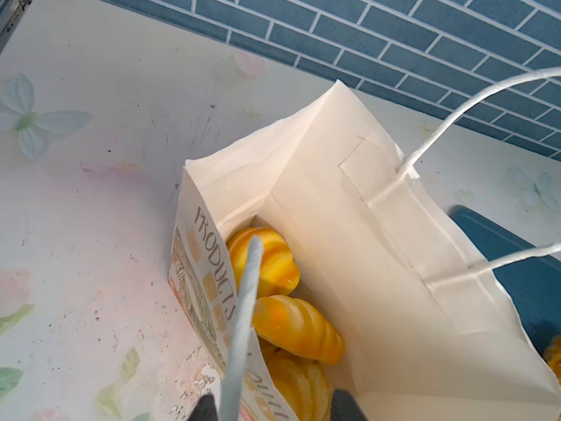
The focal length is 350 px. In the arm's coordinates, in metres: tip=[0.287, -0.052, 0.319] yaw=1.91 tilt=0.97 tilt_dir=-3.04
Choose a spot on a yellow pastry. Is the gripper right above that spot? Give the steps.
Yellow pastry: pixel (277, 271)
Where the gripper would land: (170, 399)
Gap right in the picture ≈ 0.076 m
Gap up in the picture ≈ 0.097 m
Picture right, in the arm's axes = (cos(yaw), sin(yaw)) = (cos(1.91), sin(1.91)) = (-0.333, 0.943)
Picture up, in the arm's axes = (-sin(yaw), cos(yaw)) = (-0.943, -0.333)
Move = gap right · picture right + gap up · picture up = 0.076 · (-0.333, 0.943) + 0.097 · (-0.943, -0.333) = (-0.117, 0.039) m
Goal = tip + move = (0.287, -0.052) + (-0.117, 0.039) = (0.170, -0.013) m
Distance to move = √((-0.117)² + 0.039²) = 0.123 m
Lined up (within 0.02 m)? 0.123 ≥ 0.02, so no
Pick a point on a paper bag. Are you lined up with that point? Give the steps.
Paper bag: pixel (441, 369)
Where the gripper would land: (170, 399)
Gap right in the picture ≈ 0.163 m
Gap up in the picture ≈ 0.016 m
Picture right, in the arm's axes = (cos(yaw), sin(yaw)) = (cos(1.91), sin(1.91)) = (-0.333, 0.943)
Picture up, in the arm's axes = (-sin(yaw), cos(yaw)) = (-0.943, -0.333)
Move = gap right · picture right + gap up · picture up = 0.163 · (-0.333, 0.943) + 0.016 · (-0.943, -0.333) = (-0.069, 0.148) m
Goal = tip + move = (0.287, -0.052) + (-0.069, 0.148) = (0.218, 0.096) m
Distance to move = √((-0.069)² + 0.148²) = 0.163 m
Lined up (within 0.02 m)? 0.163 ≥ 0.02, so no
